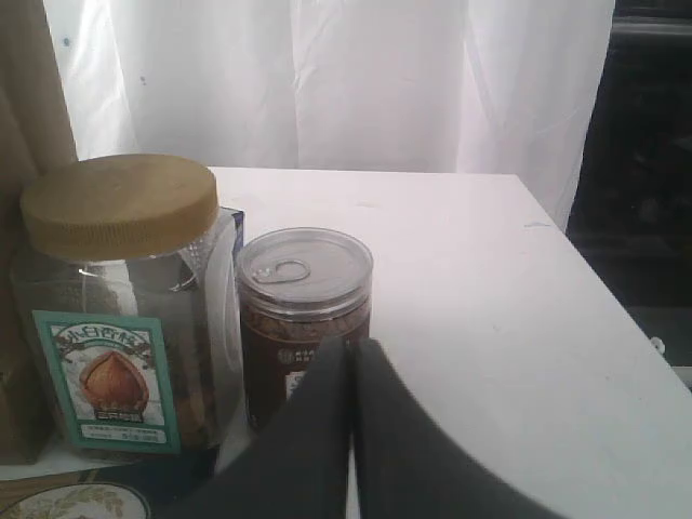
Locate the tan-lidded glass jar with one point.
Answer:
(120, 303)

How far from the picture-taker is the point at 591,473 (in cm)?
31.9

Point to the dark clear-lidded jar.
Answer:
(303, 315)

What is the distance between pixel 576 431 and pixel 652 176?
178.3 centimetres

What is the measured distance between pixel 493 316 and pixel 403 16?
470 mm

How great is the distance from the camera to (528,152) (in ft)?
2.703

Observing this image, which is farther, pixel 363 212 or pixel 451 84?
pixel 451 84

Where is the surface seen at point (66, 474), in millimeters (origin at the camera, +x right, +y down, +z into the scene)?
(-156, 134, 303)

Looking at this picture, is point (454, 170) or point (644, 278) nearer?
point (454, 170)

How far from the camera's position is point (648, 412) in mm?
364

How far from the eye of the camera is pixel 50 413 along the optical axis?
13.19 inches

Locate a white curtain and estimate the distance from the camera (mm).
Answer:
[325,75], 781 mm

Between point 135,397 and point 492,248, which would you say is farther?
point 492,248

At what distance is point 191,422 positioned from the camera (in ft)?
1.015

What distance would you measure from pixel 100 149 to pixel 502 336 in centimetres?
69.3

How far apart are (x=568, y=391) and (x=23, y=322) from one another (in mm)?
348

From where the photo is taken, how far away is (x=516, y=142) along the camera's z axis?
814 mm

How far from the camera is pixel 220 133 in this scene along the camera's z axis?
0.826 metres

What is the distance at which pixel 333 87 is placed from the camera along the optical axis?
789 mm

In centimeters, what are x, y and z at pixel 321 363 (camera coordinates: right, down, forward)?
(-0.4, 2.4, 9.8)
